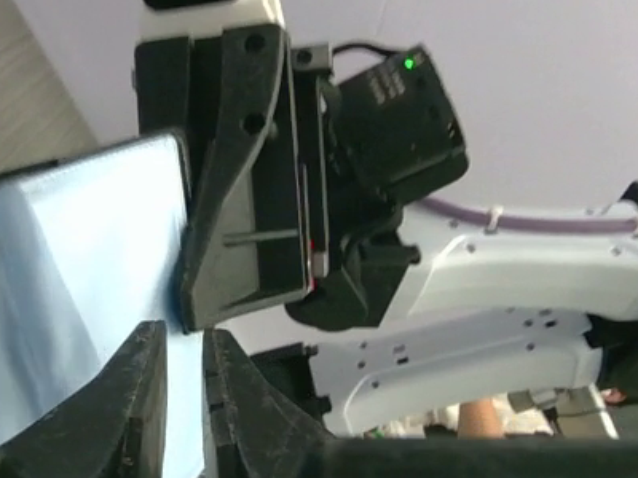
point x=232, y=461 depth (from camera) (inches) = 2.9
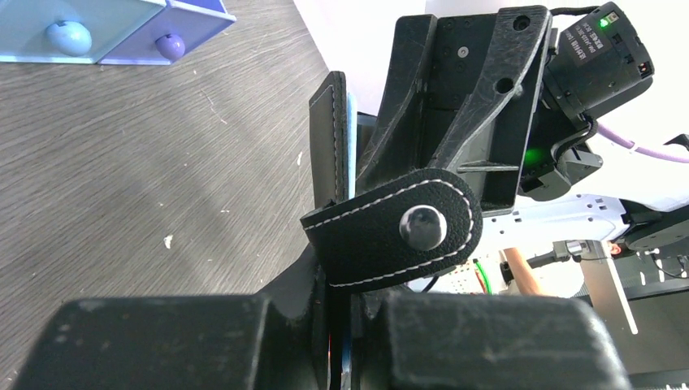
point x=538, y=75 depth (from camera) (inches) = 6.7
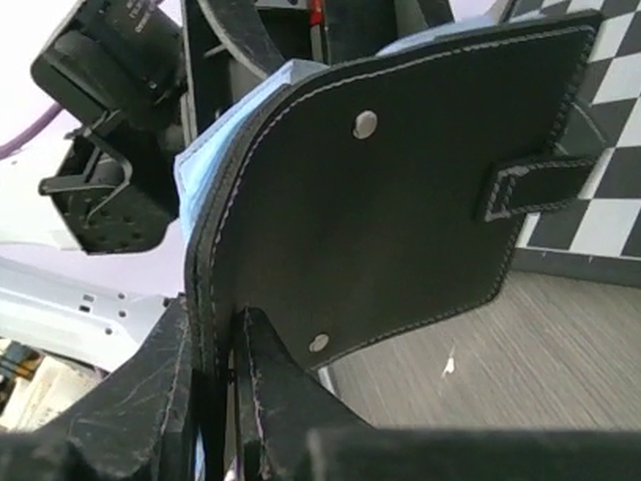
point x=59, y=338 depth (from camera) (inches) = 20.0
